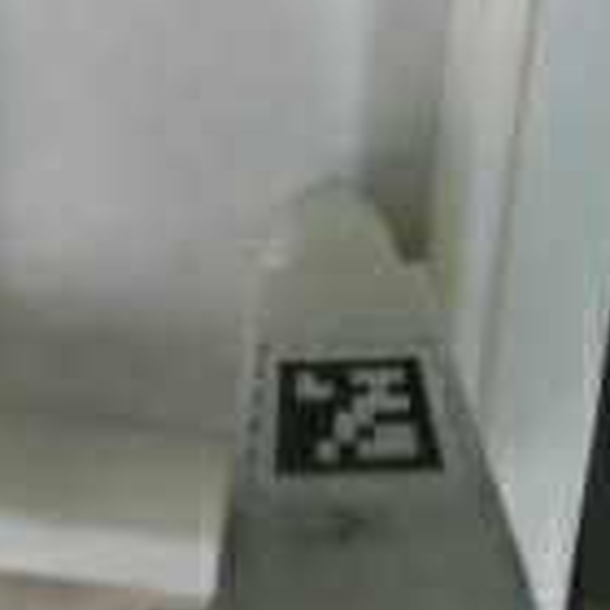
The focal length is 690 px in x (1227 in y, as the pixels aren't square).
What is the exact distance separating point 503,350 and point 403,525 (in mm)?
62

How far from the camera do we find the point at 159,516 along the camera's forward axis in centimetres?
13.5

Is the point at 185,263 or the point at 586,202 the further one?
the point at 185,263

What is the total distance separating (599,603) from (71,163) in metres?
0.138

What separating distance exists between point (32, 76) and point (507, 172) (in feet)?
0.303

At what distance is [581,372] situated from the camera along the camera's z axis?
0.129m

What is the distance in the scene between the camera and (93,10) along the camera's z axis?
0.136 m

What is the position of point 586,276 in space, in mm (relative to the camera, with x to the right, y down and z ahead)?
(51, -3, 125)

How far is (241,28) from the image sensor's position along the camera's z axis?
0.139 meters

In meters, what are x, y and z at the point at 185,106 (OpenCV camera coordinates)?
(-0.025, -0.023, 0.141)

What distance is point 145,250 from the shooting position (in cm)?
14.6

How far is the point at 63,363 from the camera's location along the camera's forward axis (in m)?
0.150

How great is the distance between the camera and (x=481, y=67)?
0.386 feet

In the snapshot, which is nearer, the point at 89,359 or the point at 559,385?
the point at 559,385

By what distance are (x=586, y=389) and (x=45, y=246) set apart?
0.109m

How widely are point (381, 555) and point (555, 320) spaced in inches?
2.77

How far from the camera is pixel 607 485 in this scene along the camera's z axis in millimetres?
166

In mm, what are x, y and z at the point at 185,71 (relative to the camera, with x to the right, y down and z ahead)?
(-24, -27, 140)

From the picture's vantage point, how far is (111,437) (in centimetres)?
14.9
